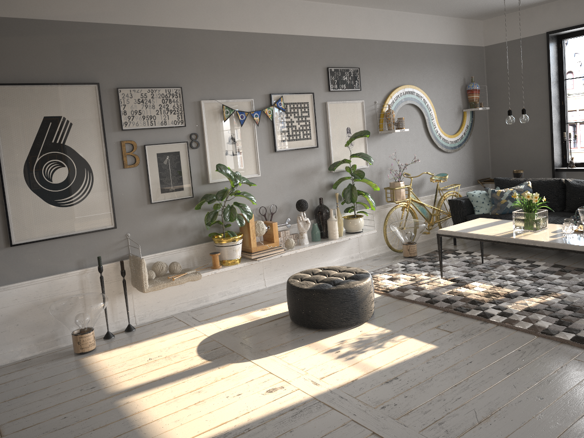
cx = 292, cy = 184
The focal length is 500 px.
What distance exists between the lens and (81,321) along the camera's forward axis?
381cm

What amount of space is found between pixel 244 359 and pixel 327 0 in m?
3.90

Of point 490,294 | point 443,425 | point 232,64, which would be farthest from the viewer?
point 232,64

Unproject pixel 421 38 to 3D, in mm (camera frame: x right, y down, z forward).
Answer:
(1705, -1928, 6661)

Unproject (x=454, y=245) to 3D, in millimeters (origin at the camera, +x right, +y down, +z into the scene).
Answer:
(2046, 769, 6362)

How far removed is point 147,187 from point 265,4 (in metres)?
2.25

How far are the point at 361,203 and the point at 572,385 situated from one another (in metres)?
3.16

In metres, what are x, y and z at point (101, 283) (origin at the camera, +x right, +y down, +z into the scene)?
(-1.57, 0.82, 4.16)

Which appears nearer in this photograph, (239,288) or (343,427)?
(343,427)

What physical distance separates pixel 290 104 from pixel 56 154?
7.83 feet

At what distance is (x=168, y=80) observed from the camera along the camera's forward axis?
461 centimetres

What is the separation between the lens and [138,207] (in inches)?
176

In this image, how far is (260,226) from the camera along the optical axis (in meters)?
4.90

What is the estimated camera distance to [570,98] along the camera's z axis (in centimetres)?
3610

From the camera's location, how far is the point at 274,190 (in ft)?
17.5

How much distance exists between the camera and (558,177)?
6.91 m

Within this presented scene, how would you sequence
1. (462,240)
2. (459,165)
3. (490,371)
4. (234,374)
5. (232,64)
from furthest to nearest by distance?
1. (459,165)
2. (462,240)
3. (232,64)
4. (234,374)
5. (490,371)

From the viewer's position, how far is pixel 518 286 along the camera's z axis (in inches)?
179

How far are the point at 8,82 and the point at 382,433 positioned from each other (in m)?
3.57

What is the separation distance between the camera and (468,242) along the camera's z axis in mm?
6440

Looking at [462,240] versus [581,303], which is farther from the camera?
[462,240]

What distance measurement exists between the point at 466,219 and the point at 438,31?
2.61 m

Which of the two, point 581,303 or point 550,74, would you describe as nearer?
point 581,303
